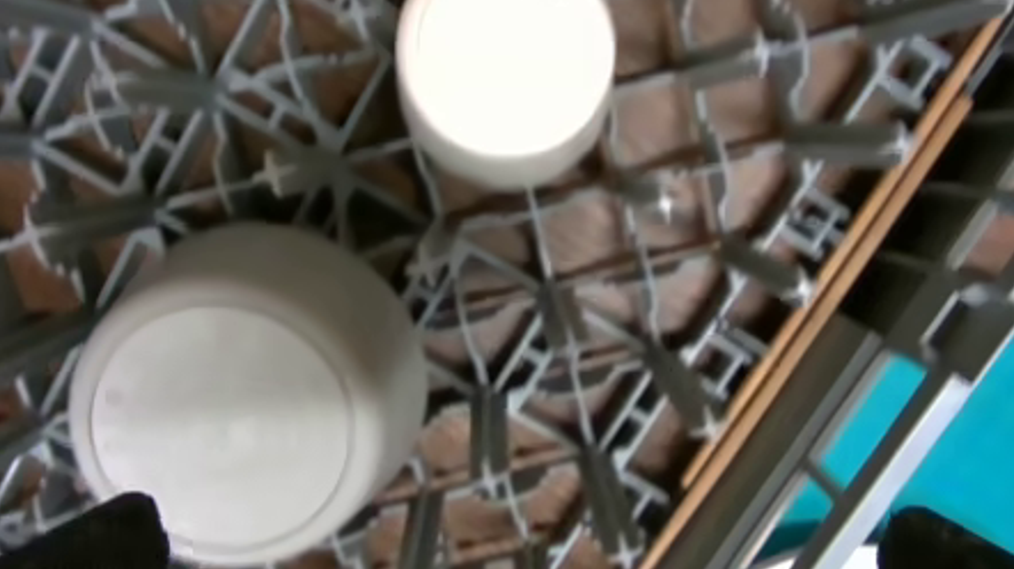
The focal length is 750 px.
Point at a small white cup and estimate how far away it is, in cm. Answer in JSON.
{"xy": [251, 384], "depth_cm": 22.6}
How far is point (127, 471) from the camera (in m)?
0.23
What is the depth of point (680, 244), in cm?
31.1
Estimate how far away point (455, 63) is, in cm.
19.0
